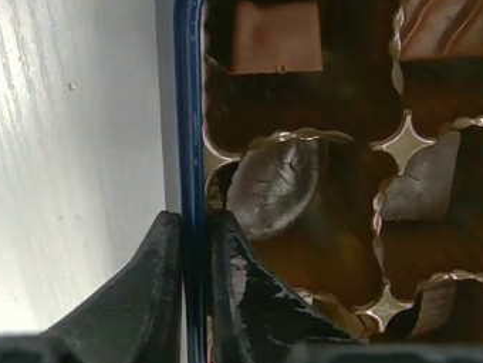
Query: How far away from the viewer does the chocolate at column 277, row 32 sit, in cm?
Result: about 13.4 centimetres
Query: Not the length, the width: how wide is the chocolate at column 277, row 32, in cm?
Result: about 1.9 centimetres
